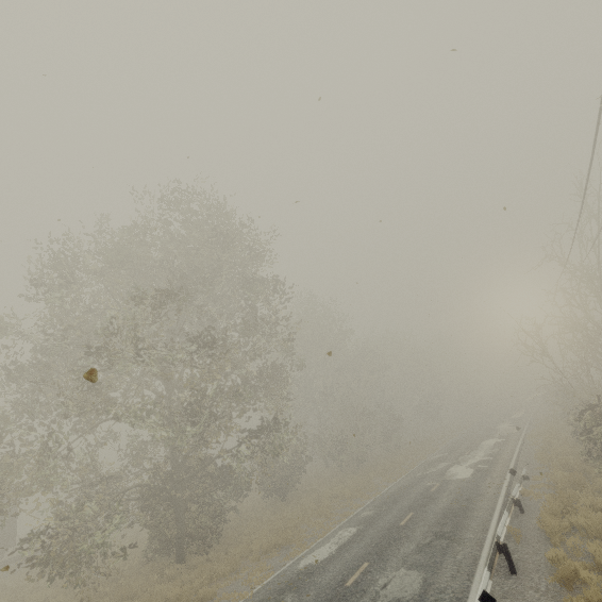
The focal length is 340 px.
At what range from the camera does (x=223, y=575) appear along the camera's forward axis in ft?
46.2

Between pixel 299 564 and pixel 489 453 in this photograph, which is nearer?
pixel 299 564

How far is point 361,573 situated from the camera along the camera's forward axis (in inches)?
426

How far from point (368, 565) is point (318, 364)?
2933 cm

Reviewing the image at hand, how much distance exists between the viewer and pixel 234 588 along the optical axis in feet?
42.0

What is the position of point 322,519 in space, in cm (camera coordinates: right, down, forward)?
(124, 1224, 1903)

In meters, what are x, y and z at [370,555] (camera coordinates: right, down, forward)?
(2.48, 9.03, 12.01)

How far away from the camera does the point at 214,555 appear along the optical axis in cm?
1671

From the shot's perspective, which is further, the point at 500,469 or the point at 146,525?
the point at 500,469

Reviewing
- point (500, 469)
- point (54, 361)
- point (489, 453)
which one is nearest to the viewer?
point (54, 361)

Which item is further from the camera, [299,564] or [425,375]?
[425,375]

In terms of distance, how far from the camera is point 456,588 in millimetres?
8927

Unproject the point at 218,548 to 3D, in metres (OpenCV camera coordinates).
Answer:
(-4.16, 12.58, 17.44)

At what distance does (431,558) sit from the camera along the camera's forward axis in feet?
35.4

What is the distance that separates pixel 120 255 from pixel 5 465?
9.89m

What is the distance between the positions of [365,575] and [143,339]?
1126 centimetres

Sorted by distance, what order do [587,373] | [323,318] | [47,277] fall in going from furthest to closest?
[323,318], [587,373], [47,277]

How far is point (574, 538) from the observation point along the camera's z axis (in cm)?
952

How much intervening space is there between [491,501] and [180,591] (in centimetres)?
1303

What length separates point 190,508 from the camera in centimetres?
1755

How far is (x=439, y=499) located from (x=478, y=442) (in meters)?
16.7
